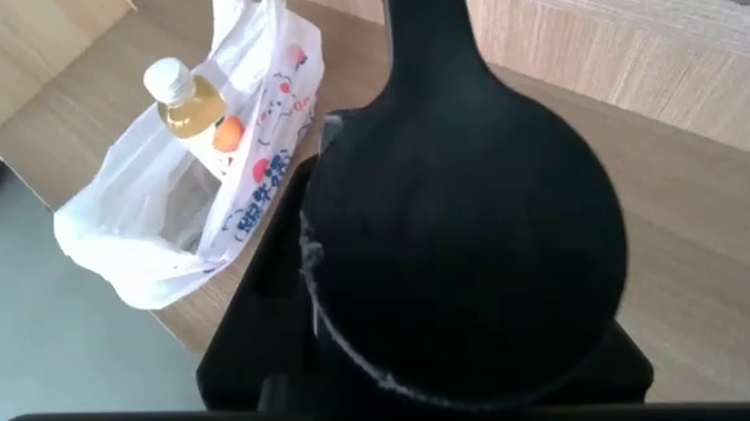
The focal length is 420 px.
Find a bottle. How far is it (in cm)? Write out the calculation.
Location: (208, 129)
Endpoints: (151, 65), (232, 151)
Span in pixels = sqrt((232 - 151)^2 + (151 - 65)^2) = 118 px
Actual span: about 10.9 cm
Distance from the camera = focal length * actual span / span in pixels = 420 * 10.9 / 118 = 38.8 cm
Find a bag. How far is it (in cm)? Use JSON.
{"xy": [154, 226], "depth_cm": 47.1}
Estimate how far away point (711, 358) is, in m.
0.33
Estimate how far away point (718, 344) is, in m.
0.33
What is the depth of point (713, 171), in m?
0.39
